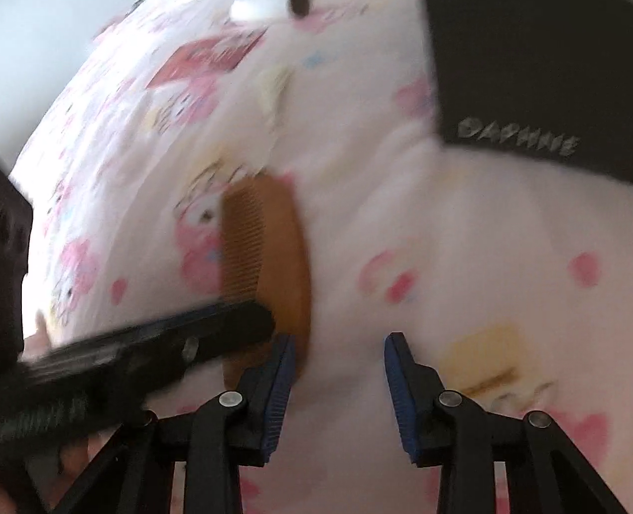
> What's the range from the camera to the spot at pixel (218, 98)? Roughly is fine.
24 cm
> Distance to the spot at pixel (357, 159) exceeds distance to the spot at pixel (330, 478) by how much? Roughly is fine.
6 cm
> In this image, which is closer: the spot at pixel (354, 294) or the spot at pixel (441, 137)?
The spot at pixel (354, 294)
> How far apart, point to point, are the spot at pixel (330, 478) and the spot at pixel (218, 98)? Roughly is fine.
28 cm
> Is the spot at pixel (274, 111) more distant from the camera than 30 cm?
No
> Estimate, in the real 3D scene, the distance from the spot at pixel (357, 159) to the spot at pixel (441, 137). Roughly is fine.
5 cm
> What's the range from the camera to the spot at pixel (83, 273)? Roughly is fine.
20 cm
